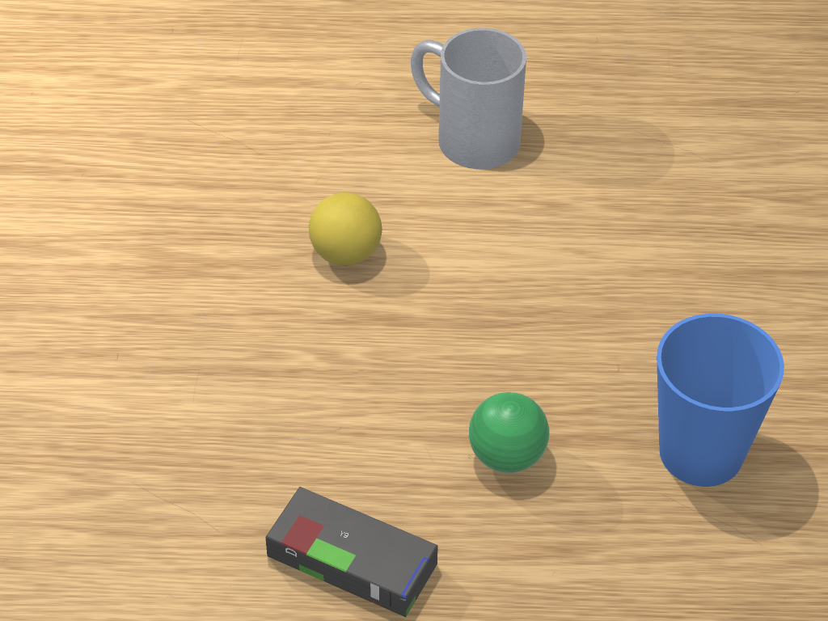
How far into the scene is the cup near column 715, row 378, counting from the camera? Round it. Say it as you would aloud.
one hundred thirty centimetres

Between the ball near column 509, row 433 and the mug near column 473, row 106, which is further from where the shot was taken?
the mug

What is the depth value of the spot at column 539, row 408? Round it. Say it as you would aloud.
one hundred twenty-eight centimetres

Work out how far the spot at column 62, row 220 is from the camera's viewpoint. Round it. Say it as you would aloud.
one hundred forty-six centimetres

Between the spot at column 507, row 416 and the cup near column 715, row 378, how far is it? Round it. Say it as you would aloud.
sixteen centimetres

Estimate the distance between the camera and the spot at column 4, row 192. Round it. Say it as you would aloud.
one hundred forty-eight centimetres

